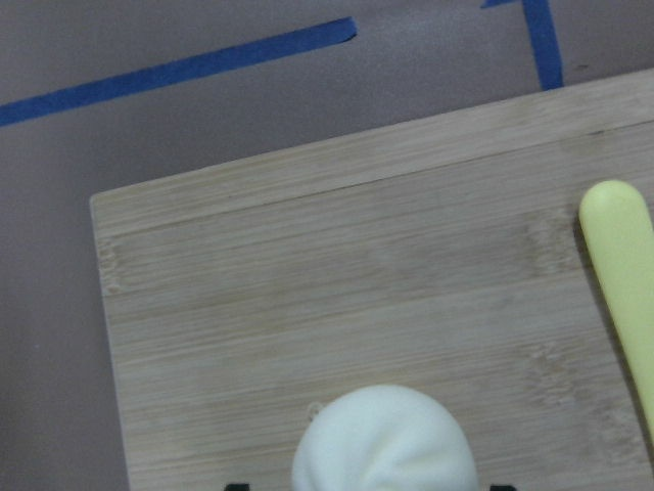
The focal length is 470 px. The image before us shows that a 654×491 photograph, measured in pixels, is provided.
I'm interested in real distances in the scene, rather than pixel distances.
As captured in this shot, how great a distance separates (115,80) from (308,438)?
169 mm

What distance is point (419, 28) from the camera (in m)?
0.19

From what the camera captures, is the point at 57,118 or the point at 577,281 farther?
the point at 57,118

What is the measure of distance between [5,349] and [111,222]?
0.264ft

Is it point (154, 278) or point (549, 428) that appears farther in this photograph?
point (154, 278)

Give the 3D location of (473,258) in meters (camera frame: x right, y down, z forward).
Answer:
(0.051, 0.005, 0.167)

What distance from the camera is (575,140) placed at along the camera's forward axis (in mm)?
167

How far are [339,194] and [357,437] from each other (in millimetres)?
83

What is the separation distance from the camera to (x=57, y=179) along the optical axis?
0.21 meters

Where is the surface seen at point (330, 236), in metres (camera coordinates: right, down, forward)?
(0.001, -0.003, 0.174)

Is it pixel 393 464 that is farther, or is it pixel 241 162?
pixel 241 162

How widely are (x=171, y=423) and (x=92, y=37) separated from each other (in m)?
0.17

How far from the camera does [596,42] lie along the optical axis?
184 millimetres

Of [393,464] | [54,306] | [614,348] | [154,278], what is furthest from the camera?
[54,306]

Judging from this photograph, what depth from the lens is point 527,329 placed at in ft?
0.54

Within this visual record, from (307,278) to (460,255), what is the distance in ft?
0.18

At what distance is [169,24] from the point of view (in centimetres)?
20.6

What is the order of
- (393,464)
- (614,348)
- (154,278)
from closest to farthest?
(393,464)
(614,348)
(154,278)

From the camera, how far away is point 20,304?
0.20 meters

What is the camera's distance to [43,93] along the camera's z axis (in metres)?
0.21

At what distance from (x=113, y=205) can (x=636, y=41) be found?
213mm

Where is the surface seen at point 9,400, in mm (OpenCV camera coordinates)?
(-138, 68, 203)

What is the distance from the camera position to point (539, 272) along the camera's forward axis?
6.46 inches
